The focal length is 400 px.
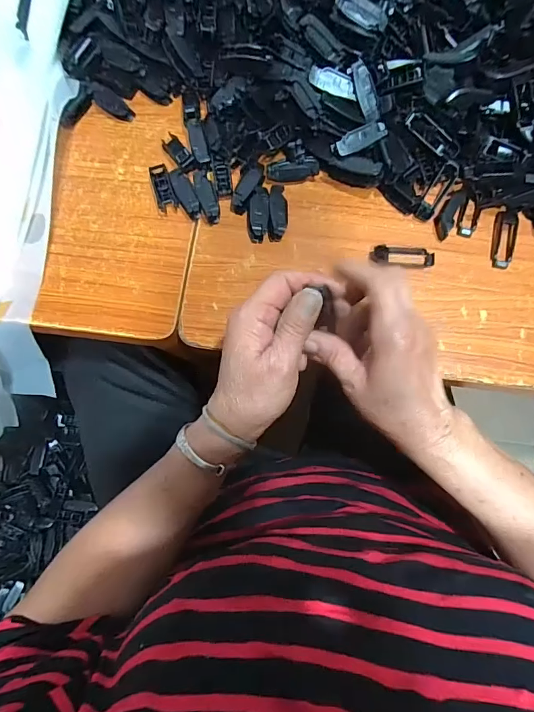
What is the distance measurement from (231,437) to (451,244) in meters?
0.276

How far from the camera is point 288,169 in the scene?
15.56 inches

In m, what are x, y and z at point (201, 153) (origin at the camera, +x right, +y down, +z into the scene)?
(-0.062, -0.193, 0.403)

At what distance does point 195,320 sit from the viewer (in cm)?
38.2

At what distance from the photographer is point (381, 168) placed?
0.371m

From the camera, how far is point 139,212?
415mm

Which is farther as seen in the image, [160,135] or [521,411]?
[521,411]

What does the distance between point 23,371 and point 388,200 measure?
433mm

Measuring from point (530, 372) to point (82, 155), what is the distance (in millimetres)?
482

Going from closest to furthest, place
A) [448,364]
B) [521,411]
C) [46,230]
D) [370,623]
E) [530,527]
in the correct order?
[370,623] < [530,527] < [448,364] < [46,230] < [521,411]

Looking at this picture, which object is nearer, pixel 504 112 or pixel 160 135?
pixel 504 112

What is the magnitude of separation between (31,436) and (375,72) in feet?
2.238

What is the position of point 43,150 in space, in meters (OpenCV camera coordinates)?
(-0.214, -0.196, 0.409)

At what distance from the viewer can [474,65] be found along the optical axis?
38.4 cm

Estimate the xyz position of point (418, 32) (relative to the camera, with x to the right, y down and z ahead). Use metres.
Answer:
(0.148, -0.312, 0.407)

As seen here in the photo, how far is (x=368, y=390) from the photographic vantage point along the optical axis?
0.934ft

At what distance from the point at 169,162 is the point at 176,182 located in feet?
0.125

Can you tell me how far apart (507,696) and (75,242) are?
0.461 metres

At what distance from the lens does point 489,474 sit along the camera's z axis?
0.891 ft

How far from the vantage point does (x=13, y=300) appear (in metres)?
0.401

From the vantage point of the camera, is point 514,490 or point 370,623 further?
point 514,490

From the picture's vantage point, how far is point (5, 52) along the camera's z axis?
0.428 m

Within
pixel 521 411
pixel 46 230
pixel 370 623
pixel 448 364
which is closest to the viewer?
pixel 370 623
